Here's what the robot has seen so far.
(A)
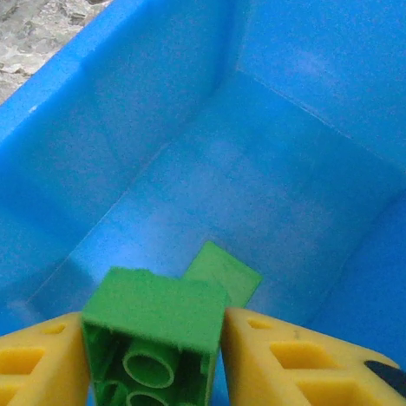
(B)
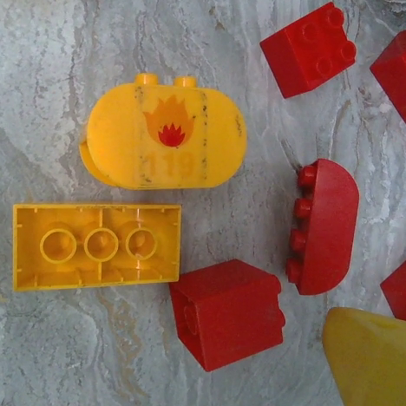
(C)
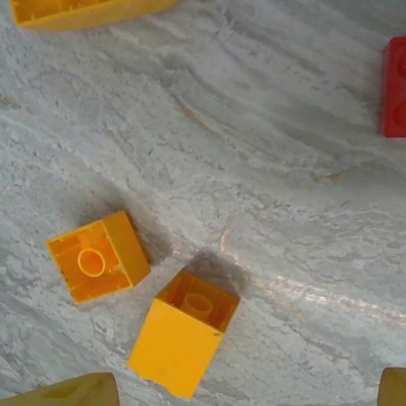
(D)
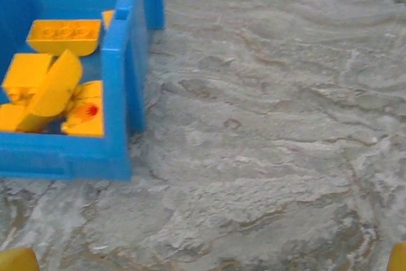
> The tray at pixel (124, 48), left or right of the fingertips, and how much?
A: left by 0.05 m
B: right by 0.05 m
A
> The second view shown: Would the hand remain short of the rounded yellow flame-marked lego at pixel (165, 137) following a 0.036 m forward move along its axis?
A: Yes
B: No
A
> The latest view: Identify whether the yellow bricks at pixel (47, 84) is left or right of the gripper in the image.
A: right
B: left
B
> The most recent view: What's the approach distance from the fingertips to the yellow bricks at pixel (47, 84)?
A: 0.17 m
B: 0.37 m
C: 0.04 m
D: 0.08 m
A
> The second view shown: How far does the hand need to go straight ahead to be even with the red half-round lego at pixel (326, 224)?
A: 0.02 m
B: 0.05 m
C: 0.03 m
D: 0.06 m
D
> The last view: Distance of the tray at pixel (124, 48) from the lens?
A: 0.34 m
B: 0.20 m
B
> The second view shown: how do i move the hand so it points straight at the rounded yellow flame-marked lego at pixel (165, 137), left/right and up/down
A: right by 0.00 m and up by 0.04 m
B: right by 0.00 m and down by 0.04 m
A
